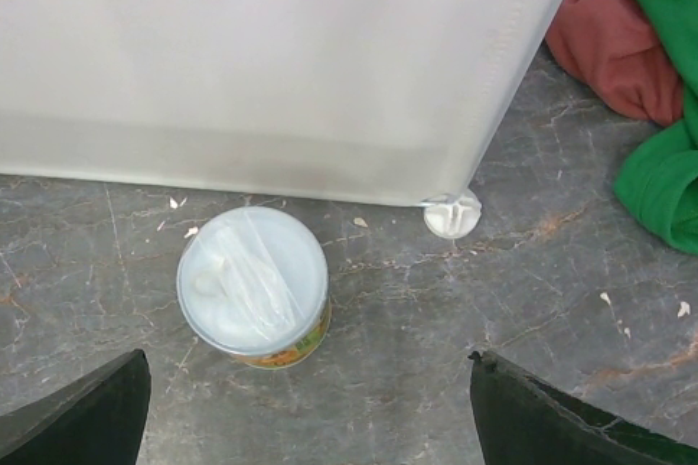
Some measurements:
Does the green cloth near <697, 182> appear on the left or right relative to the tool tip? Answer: Right.
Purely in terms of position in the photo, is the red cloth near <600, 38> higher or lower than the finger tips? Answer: Higher.
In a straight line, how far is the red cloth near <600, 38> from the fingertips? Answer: 319 mm.
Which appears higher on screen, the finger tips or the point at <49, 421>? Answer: The finger tips.
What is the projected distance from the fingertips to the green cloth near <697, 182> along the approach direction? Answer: 186 mm.
